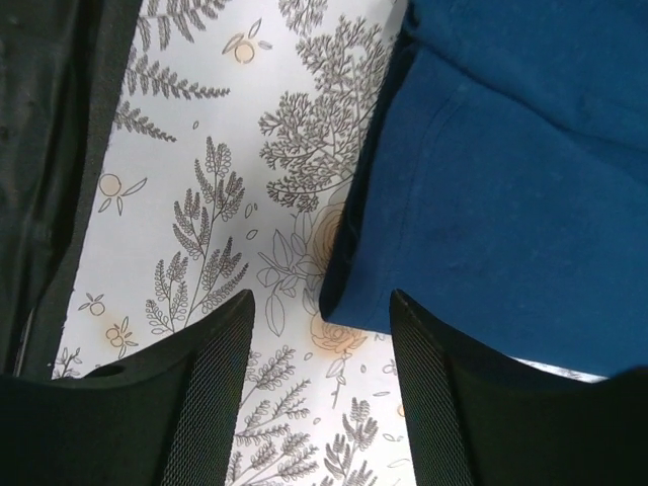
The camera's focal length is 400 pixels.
Quick sanity check: is the navy cloth near (504, 217) closer than 5 centimetres to the end effector tips?
=> no
